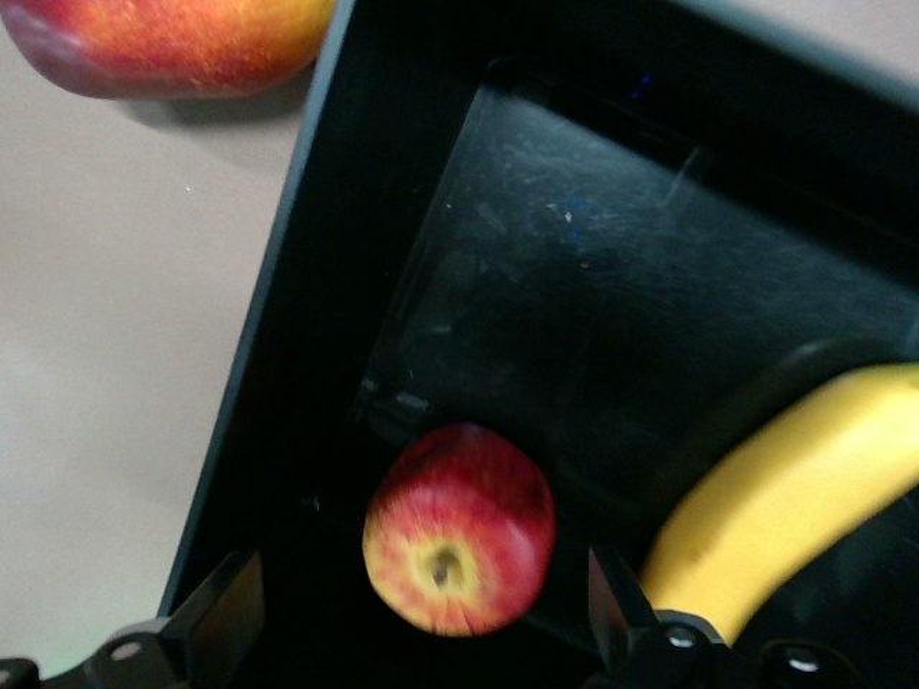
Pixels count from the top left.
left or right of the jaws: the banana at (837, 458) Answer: right
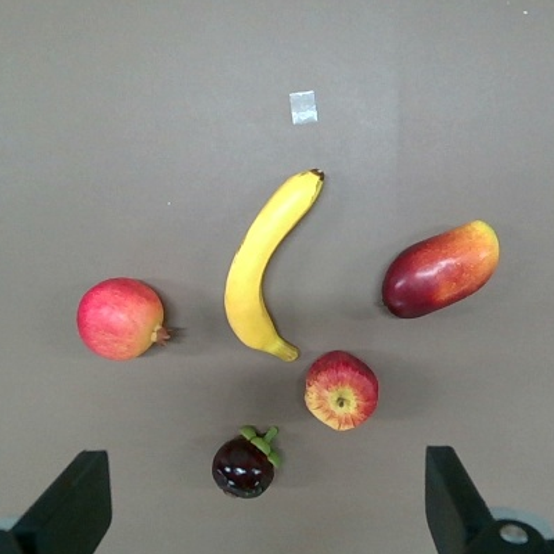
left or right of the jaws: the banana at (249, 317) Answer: left
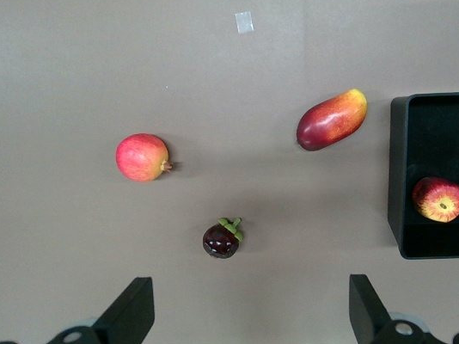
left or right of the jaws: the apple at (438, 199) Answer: right
